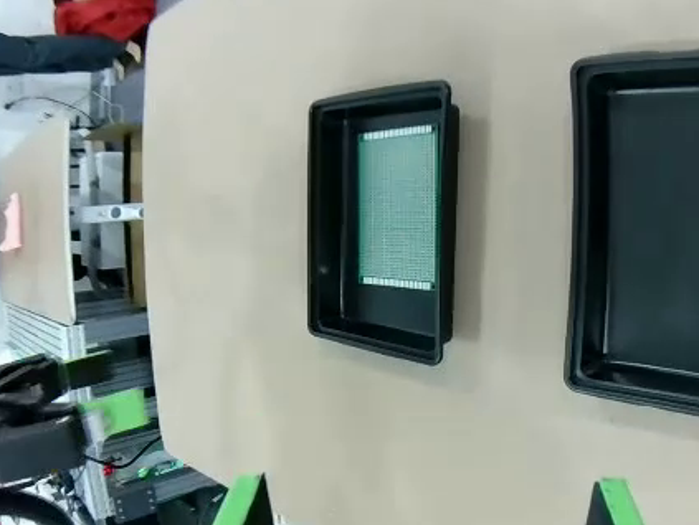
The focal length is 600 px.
Compute the depth of the spot at pixel (182, 344) in camera coordinates. I need it in m. Roughly is fine.

0.71 meters

From this vantage point, how far off is the spot at pixel (205, 104)? I need it in m. Roughly is fine.

0.64 meters

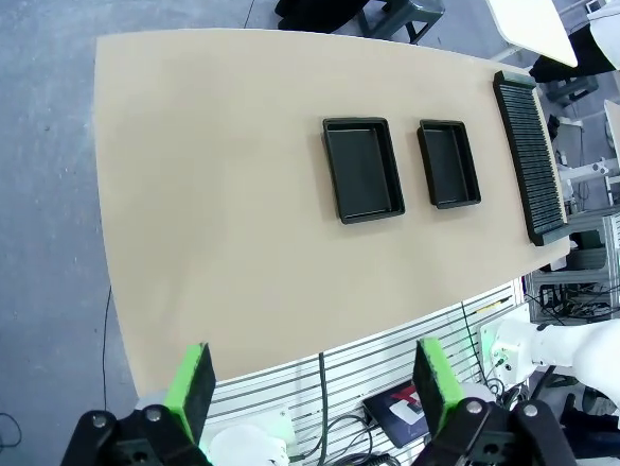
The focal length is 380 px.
Compute the depth of the spot at pixel (476, 356) in camera coordinates. I need it in m. Roughly is fine.

0.97 meters

From this vantage point, how far off is the spot at pixel (58, 393)? I need it in m. Roughly is fine.

1.13 meters

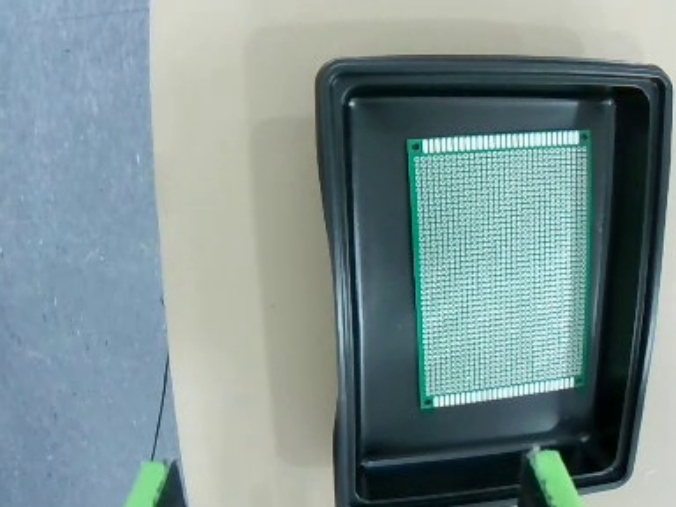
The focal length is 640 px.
Compute the depth of the spot at pixel (102, 257) in camera coordinates. I need it in m. Roughly is fine.

1.12 meters

From this vantage point, how far off is the spot at pixel (553, 497)? I need it in m. Roughly is fine.

0.12 meters

